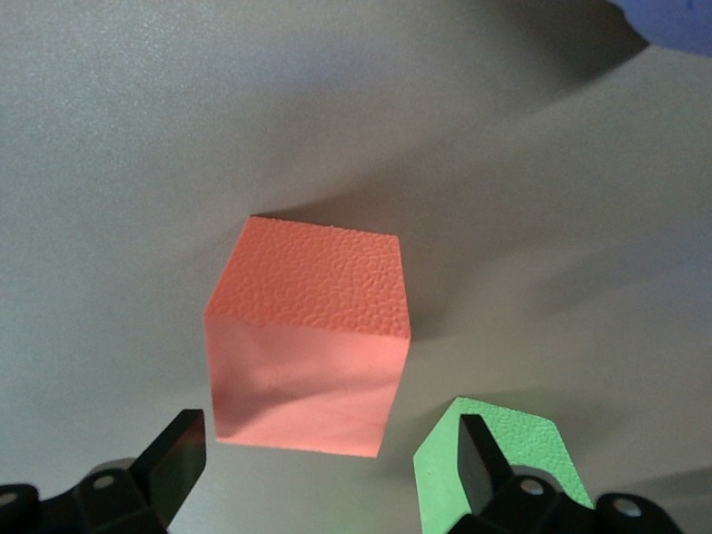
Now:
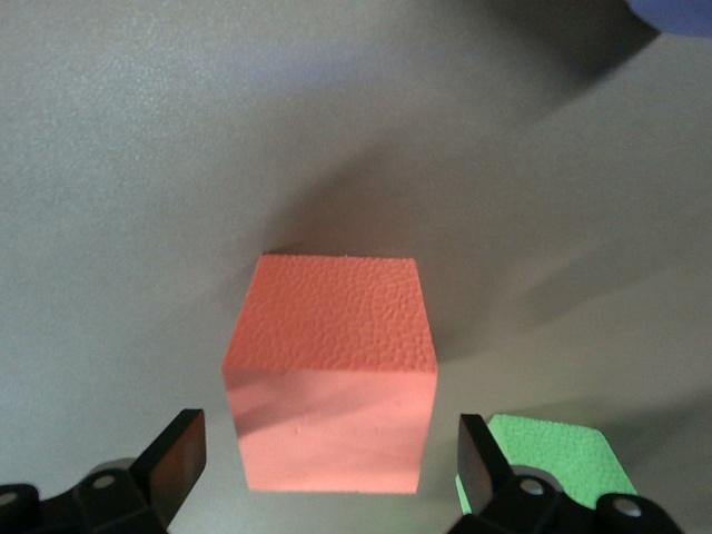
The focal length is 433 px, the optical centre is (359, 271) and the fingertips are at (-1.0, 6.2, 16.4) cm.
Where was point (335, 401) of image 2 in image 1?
[309, 358]
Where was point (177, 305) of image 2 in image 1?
[160, 257]
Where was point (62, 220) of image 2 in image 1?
[51, 159]
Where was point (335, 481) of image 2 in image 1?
[300, 438]
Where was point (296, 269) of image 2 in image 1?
[283, 233]
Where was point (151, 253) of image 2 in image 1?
[139, 202]
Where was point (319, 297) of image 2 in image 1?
[303, 261]
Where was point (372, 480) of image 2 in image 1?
[336, 440]
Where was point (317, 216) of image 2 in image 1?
[308, 184]
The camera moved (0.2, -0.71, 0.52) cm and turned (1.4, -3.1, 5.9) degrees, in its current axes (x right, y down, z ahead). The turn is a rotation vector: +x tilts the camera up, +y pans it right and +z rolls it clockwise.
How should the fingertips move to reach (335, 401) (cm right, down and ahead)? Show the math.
Same point in image 1: (309, 358)
Lens distortion: small
Corrected for the turn = (309, 358) rotated by (-1.4, 3.1, -5.9) degrees = (342, 372)
Disparity in y = 372 - 401 = -29 px
Pixels from centre = 372 - 271 = 101 px
Depth = (focal length * move down - pixels from centre * move ahead) / disparity = (433 * (-0.71) - 101 * 0.52) / (-29) = (-307.43 - 52.52) / (-29) = -359.95 / (-29) = 12.4 cm
Right of the camera = (x - centre x) * depth / focal length = (335 - 359) * 12.4 / 433 = -0.7 cm
Down from the camera = (y - centre y) * depth / focal length = (401 - 271) * 12.4 / 433 = 3.7 cm
Offset = (right, down, depth) - fingertips = (-0.7, 3.7, 12.4) - (-1.0, 6.2, 16.4) = (0.3, -2.5, -4.0) cm
Between the fingers? no
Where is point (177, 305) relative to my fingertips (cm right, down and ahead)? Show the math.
Same point in image 1: (160, 257)
Lens distortion: small
Corrected for the turn = (160, 257) rotated by (-1.4, 3.1, -5.9) degrees = (188, 287)
Disparity in y = 287 - 305 = -18 px
Pixels from centre = 287 - 271 = 16 px
Depth = (focal length * move down - pixels from centre * move ahead) / disparity = (433 * (-0.71) - 16 * 0.52) / (-18) = (-307.43 - 8.32) / (-18) = -315.75 / (-18) = 17.5 cm
Right of the camera = (x - centre x) * depth / focal length = (177 - 359) * 17.5 / 433 = -7.4 cm
Down from the camera = (y - centre y) * depth / focal length = (305 - 271) * 17.5 / 433 = 1.4 cm
Offset = (right, down, depth) - fingertips = (-7.4, 1.4, 17.5) - (-1.0, 6.2, 16.4) = (-6.4, -4.8, 1.1) cm
Between the fingers? no
